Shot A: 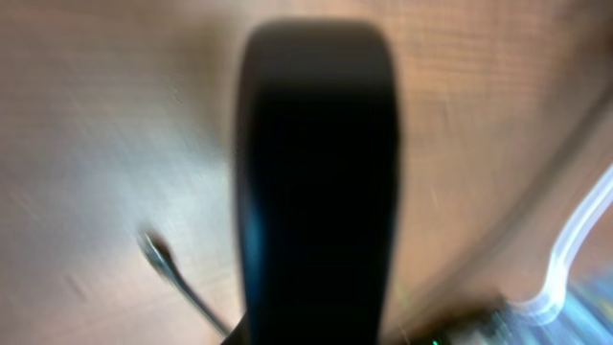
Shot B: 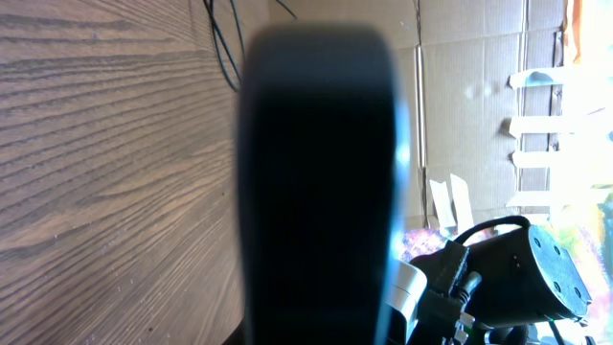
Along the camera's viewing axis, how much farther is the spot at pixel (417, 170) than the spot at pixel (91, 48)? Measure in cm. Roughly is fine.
Approximately 82cm.
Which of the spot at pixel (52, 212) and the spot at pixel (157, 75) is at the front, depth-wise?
The spot at pixel (52, 212).
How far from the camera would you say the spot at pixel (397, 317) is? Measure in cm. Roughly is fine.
Approximately 14cm.
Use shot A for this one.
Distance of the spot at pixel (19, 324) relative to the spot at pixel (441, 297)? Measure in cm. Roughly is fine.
Approximately 40cm.
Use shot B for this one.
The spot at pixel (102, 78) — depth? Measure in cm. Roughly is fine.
Approximately 21cm.
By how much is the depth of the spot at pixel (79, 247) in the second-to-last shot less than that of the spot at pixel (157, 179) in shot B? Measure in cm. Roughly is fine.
9cm.
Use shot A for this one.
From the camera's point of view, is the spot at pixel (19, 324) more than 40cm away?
No.
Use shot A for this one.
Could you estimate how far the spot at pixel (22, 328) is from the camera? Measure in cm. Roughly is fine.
Approximately 19cm.
